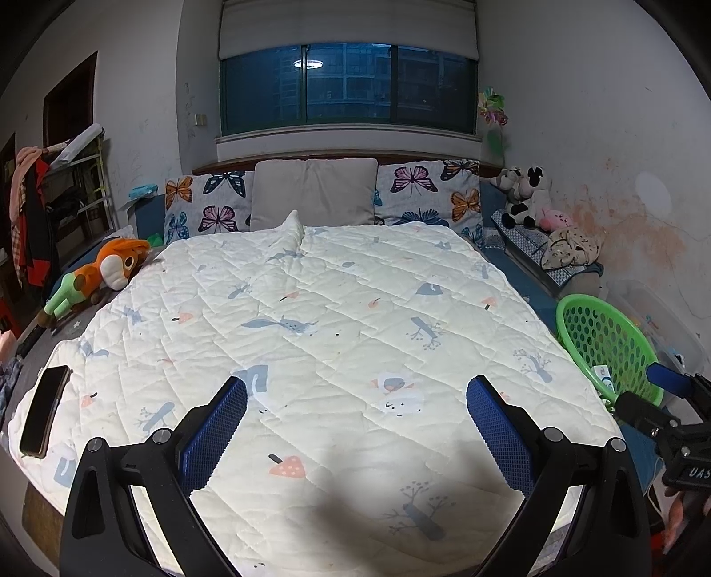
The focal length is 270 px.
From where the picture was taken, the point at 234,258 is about 52.0 centimeters away.
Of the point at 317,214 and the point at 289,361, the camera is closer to the point at 289,361.
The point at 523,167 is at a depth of 121.6 centimeters.
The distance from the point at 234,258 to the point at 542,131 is 163.8 centimeters.
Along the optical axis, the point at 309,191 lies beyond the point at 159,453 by 110.0 centimeters.
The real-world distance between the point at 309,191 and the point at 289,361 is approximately 103.3 centimeters.
